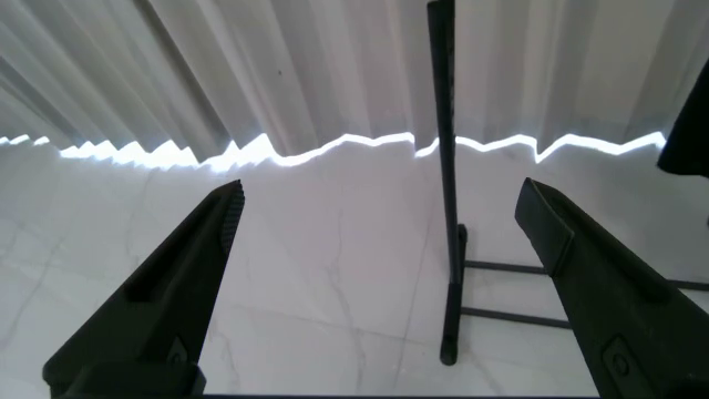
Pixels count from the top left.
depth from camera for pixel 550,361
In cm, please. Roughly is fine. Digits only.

81

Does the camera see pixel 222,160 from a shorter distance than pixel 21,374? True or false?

false

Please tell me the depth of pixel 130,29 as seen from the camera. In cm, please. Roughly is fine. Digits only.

112

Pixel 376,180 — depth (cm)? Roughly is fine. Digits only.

126

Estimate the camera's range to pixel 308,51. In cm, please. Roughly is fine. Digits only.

114

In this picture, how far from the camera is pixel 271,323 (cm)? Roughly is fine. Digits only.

101

